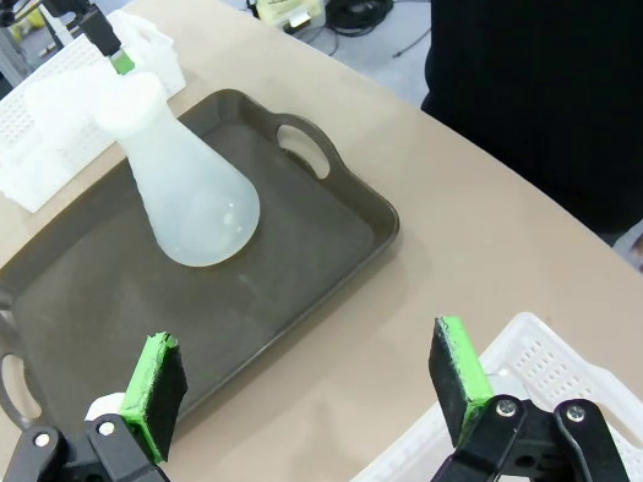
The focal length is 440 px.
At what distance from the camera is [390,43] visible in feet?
6.126

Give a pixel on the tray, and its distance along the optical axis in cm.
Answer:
(90, 334), 39.0 cm

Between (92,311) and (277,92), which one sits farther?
(277,92)

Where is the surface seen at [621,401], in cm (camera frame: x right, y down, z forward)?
(18.7, 9.9, 21.8)

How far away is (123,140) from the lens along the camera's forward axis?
280 mm

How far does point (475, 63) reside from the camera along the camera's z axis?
1.380 ft

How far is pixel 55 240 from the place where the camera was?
44.0 cm

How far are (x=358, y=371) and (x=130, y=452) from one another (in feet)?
0.893

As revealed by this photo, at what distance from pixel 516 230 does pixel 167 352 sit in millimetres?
332

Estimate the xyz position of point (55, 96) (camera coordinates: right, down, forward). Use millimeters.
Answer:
(-339, -187, 478)

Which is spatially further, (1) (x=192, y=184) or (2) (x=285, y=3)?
(2) (x=285, y=3)

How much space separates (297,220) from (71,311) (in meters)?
0.254

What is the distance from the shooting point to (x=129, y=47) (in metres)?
0.616

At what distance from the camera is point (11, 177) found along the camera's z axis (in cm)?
42.9

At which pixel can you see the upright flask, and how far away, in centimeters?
(176, 182), 32.0 centimeters

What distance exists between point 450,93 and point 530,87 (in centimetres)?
12.5

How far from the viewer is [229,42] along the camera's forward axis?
23.10 inches

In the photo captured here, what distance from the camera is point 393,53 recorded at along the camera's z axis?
182.7 cm

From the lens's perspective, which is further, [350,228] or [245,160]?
[245,160]
